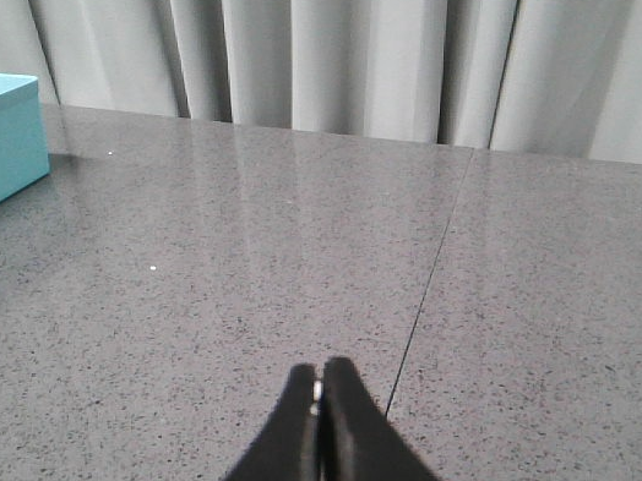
1. depth from camera for the spot at (22,380)
Give it in cm.
37.9
2. depth from camera for the spot at (565,310)
Give it in cm.
43.4
3. depth from camera for the spot at (5,111)
Give it in cm.
57.6
4. depth from camera for the spot at (611,359)
Give it in cm.
38.8
5. depth from camera for the spot at (630,414)
Give it in cm.
34.8
6. depth from camera for the spot at (166,200)
Give it in cm.
59.8
